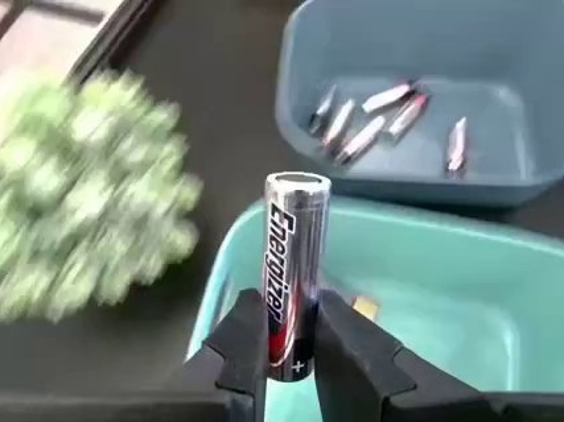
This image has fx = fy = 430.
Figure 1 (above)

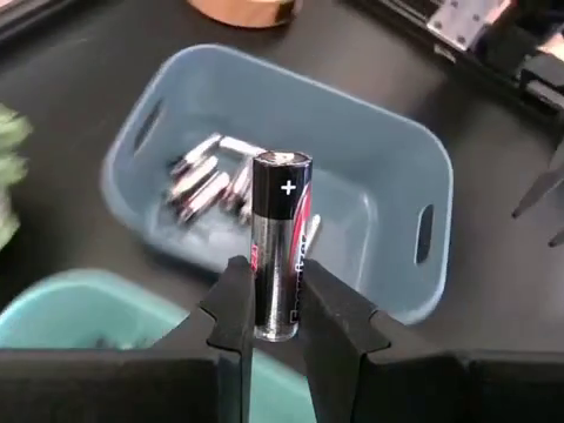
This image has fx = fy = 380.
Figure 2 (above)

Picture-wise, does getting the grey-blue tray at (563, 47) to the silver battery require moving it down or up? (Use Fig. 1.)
Down.
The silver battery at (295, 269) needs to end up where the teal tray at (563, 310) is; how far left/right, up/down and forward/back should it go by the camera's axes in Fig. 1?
17.5 cm right; 3.4 cm down; 15.6 cm forward.
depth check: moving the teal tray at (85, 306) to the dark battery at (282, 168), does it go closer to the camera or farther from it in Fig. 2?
Closer.
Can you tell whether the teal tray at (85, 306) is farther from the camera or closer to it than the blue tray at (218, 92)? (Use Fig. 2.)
Closer.
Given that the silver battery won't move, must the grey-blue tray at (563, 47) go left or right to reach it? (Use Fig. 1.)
Left.
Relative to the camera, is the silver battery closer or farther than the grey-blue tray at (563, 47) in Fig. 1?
Closer.
